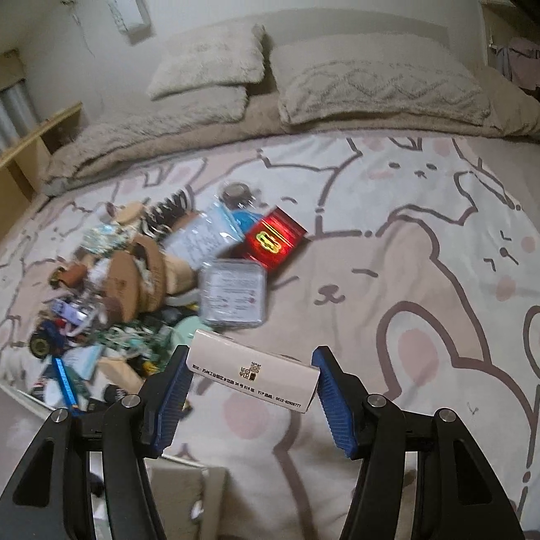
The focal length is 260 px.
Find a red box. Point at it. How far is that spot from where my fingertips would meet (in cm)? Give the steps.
Where the fingertips would meet: at (255, 357), depth ≈ 12.9 cm
Red box: at (274, 239), depth ≈ 31.8 cm
Ahead = object depth - fingertip depth = 31.8 - 12.9 = 18.9 cm
Right of the fingertips ≈ 2.5 cm
Down from the fingertips ≈ -9.5 cm
Straight-line distance = √(ahead² + right² + down²) = √(18.9² + 2.5² + (-9.5)²) = 21.3 cm
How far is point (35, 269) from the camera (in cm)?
49.9
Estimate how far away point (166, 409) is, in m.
0.074
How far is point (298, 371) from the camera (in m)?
0.097
